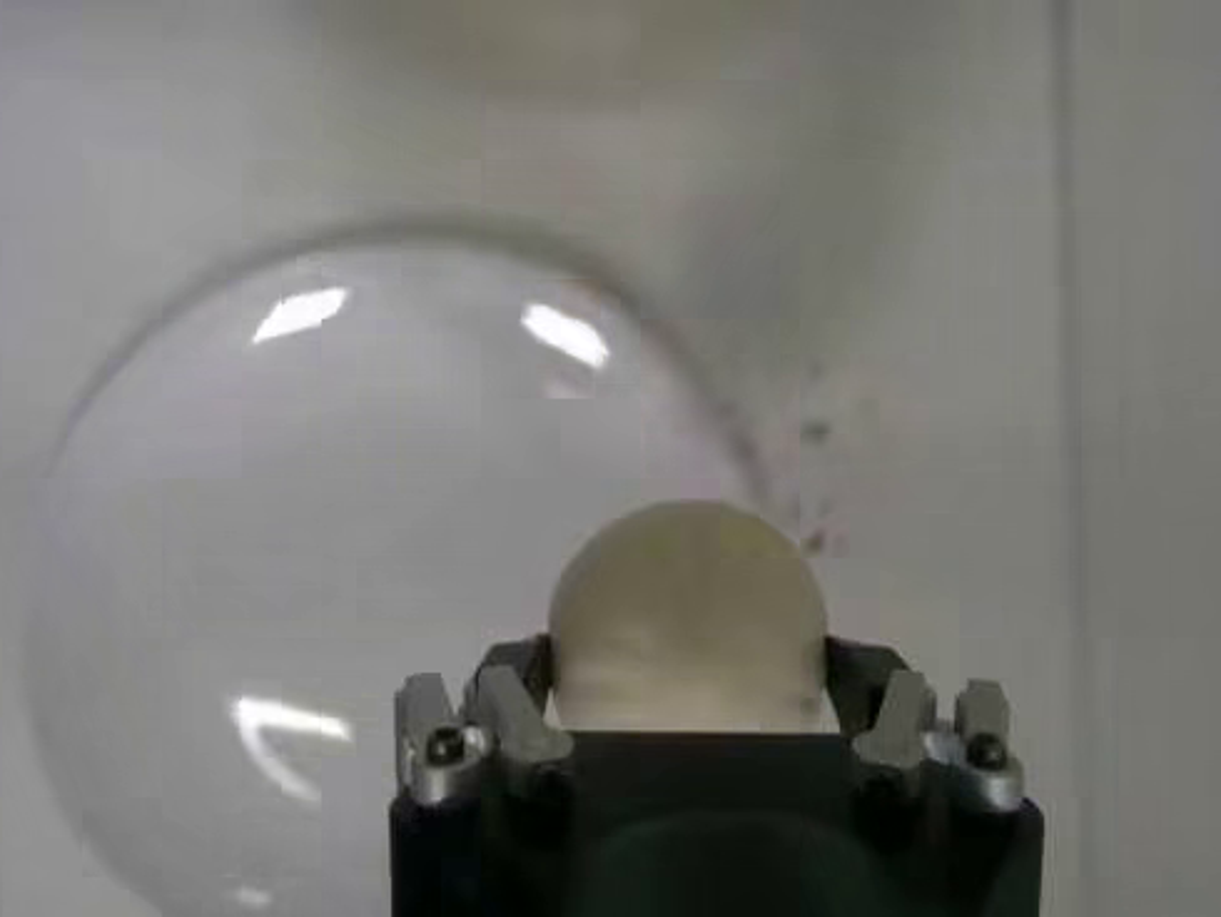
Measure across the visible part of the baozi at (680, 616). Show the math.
Actual size: about 7.4 cm
Opposite edges: (549, 616), (826, 616)
Size in pixels = 826 - 549 = 277 px
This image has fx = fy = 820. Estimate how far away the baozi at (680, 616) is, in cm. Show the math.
Distance = focal length * actual size / size in pixels = 820 * 7.4 / 277 = 21.9 cm
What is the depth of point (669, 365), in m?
0.402
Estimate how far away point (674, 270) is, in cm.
41.1
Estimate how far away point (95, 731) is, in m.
0.349
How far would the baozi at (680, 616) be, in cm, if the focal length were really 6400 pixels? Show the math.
Distance = focal length * actual size / size in pixels = 6400 * 7.4 / 277 = 171.0 cm
